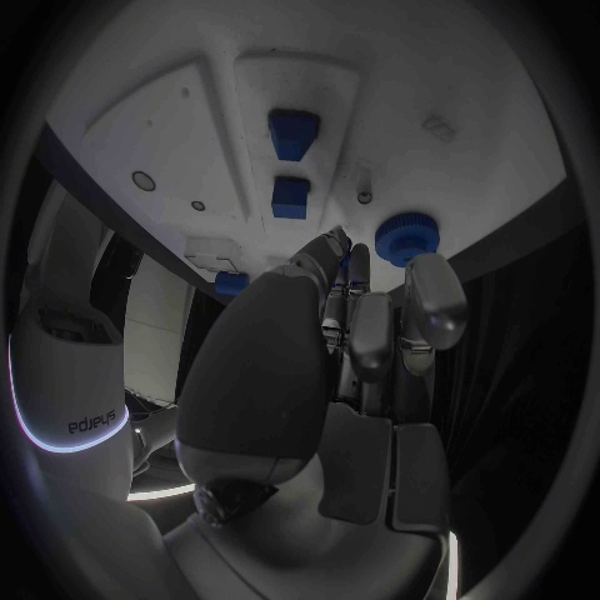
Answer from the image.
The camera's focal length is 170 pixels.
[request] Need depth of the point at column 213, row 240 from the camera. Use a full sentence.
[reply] Measured from the camera, the point at column 213, row 240 is 189 millimetres away.
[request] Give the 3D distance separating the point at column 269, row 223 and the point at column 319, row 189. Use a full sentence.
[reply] The distance separating the point at column 269, row 223 and the point at column 319, row 189 is roughly 55 millimetres.
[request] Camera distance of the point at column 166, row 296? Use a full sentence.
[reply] The camera depth at the point at column 166, row 296 is 1303 millimetres.
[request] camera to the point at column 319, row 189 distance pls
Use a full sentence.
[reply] The camera sees the point at column 319, row 189 at a depth of 104 millimetres.
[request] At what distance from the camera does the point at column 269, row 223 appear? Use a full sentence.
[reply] The depth of the point at column 269, row 223 is 141 millimetres.
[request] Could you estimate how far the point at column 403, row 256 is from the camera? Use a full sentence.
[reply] The camera depth at the point at column 403, row 256 is 133 millimetres.
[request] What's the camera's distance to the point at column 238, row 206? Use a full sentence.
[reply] From the lens, the point at column 238, row 206 is about 126 millimetres away.
